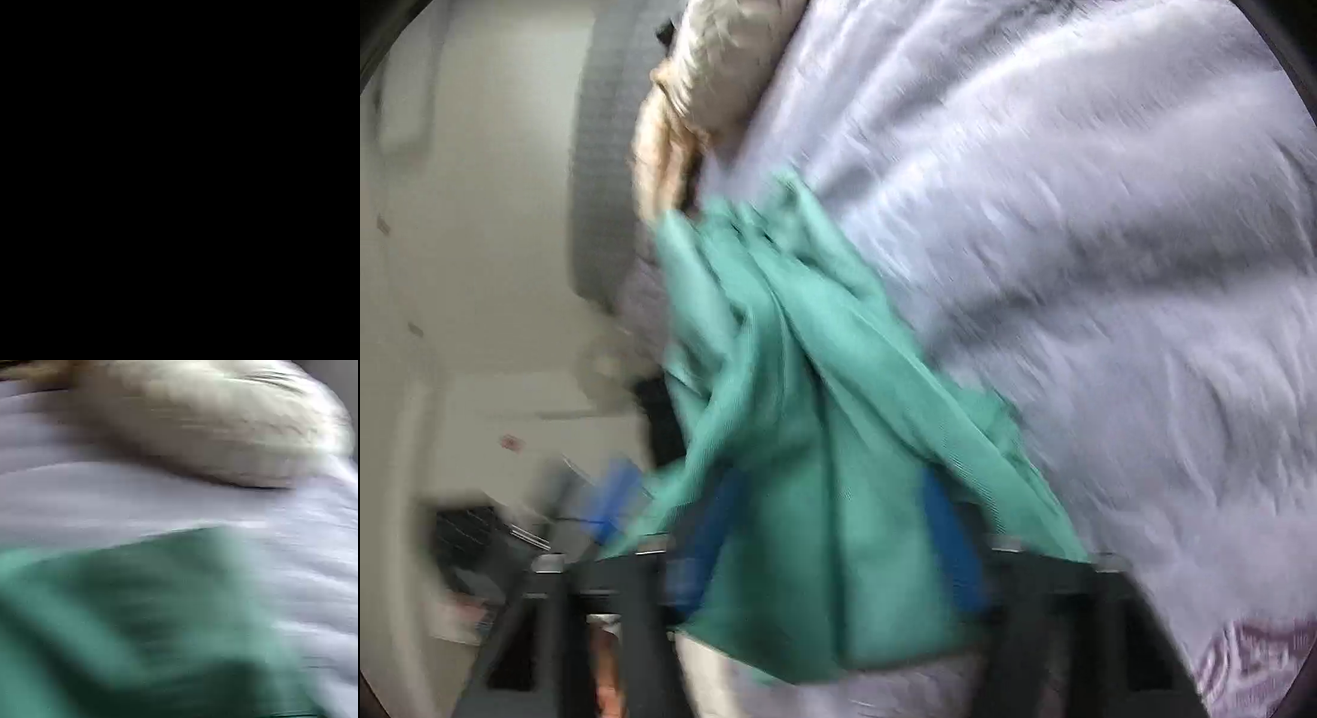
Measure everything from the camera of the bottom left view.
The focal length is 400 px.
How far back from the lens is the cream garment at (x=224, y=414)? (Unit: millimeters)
Estimated at 437 millimeters.

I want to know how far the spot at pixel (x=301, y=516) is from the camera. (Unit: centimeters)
Close to 48.6 centimeters.

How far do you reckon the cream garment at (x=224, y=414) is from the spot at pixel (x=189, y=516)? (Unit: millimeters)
Approximately 126 millimeters.

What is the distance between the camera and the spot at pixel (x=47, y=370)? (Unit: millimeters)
The depth is 550 millimeters.

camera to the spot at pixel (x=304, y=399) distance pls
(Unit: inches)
About 19.0 inches from the camera.

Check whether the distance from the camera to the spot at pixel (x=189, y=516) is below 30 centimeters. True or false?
False.

